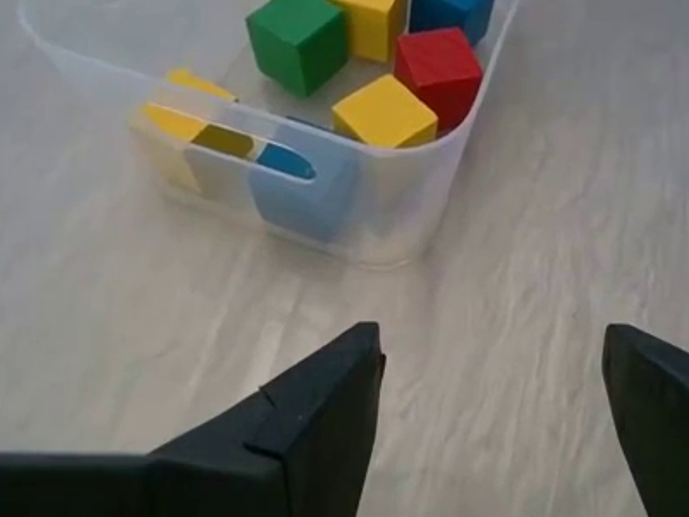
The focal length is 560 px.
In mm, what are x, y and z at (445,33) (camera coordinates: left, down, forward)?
(-43, -94, 228)

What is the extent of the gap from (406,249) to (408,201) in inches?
1.54

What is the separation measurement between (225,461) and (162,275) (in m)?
0.169

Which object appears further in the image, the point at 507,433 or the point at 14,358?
the point at 14,358

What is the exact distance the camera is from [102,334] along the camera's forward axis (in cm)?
21.1

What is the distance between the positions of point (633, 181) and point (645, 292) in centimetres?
5.6

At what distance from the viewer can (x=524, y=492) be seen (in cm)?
17.5

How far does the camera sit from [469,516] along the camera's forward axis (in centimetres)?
17.3

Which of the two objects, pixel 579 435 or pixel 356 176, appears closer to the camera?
pixel 356 176

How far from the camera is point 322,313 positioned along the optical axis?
8.26 inches

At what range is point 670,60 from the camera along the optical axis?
0.267m

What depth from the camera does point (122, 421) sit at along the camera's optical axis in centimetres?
19.5

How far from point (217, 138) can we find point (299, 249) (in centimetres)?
5.2

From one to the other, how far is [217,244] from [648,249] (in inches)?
6.89

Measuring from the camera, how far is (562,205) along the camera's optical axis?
228 millimetres

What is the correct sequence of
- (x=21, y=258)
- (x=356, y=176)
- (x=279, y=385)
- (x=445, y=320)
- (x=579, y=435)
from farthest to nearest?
(x=21, y=258) → (x=445, y=320) → (x=579, y=435) → (x=356, y=176) → (x=279, y=385)

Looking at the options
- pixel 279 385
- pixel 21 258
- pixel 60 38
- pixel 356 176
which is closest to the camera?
pixel 279 385

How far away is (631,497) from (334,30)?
214 mm

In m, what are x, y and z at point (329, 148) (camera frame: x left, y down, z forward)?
(0.004, -0.029, 0.151)

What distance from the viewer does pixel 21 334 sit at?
0.213 meters

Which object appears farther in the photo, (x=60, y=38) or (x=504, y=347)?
(x=60, y=38)

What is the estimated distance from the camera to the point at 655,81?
0.261 m

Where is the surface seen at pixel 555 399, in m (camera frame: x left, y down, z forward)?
(-0.075, 0.050, 0.189)
